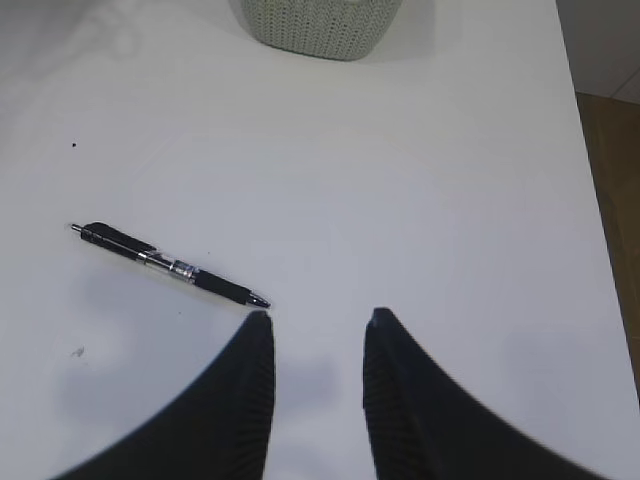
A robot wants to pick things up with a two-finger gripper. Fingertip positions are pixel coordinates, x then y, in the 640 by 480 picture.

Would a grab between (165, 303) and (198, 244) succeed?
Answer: Yes

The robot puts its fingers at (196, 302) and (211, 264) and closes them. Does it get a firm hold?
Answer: Yes

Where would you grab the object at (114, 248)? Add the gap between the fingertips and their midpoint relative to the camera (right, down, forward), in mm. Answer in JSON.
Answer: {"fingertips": [[159, 289], [184, 248]], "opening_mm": 34, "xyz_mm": [-104, 33, 343]}

